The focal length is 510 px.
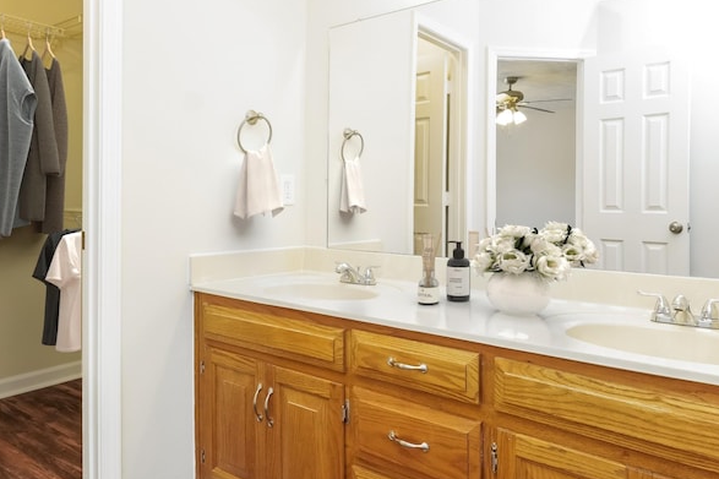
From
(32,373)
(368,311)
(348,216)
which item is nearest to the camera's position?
(368,311)

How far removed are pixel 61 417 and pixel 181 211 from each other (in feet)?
5.36

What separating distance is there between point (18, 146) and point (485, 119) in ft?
6.77

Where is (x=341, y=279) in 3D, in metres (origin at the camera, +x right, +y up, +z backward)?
(-0.07, -0.15, -1.95)

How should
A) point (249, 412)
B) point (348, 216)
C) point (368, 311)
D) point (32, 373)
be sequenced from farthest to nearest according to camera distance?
point (32, 373) → point (348, 216) → point (249, 412) → point (368, 311)

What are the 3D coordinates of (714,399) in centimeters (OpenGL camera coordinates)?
(63, -28, -89)

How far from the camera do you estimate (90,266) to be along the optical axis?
1613mm

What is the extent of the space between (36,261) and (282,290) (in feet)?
6.57

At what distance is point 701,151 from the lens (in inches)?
55.6

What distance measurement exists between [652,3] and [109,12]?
162 cm

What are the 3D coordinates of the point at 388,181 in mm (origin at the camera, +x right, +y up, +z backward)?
(118, 230, -2041)

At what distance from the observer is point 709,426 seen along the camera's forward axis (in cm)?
89

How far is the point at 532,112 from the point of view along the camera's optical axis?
167 centimetres

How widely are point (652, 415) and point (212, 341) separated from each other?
1.35 meters

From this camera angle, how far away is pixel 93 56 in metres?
1.58

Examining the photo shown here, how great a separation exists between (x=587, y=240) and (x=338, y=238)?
1058 mm

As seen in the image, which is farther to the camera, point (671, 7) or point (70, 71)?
point (70, 71)

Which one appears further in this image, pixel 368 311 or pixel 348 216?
pixel 348 216

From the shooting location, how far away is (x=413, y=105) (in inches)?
77.5

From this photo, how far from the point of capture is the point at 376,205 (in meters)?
2.08

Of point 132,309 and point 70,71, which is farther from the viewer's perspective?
point 70,71

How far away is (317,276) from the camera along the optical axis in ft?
6.95

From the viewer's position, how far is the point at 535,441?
1.10 m
